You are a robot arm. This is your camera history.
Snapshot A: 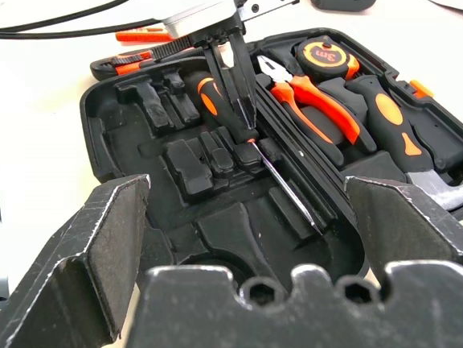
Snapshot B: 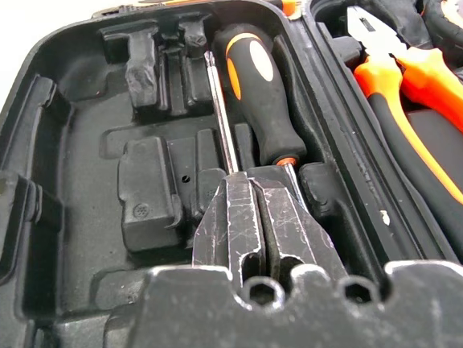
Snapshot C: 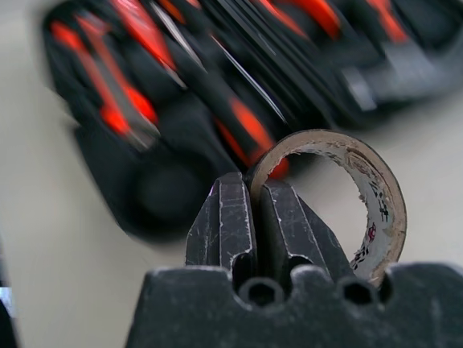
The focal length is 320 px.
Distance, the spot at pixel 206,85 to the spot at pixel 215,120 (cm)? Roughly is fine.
about 3 centimetres
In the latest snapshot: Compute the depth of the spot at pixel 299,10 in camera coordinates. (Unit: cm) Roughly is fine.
about 25 centimetres
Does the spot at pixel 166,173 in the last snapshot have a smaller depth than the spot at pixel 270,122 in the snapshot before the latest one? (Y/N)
N
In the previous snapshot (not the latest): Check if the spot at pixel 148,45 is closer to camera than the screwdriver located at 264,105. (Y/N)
N
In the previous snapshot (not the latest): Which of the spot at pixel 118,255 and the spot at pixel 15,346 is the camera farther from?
the spot at pixel 118,255
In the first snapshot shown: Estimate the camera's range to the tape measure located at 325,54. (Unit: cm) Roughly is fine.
about 33 centimetres
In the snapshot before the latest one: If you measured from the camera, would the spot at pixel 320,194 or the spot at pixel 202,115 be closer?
the spot at pixel 320,194
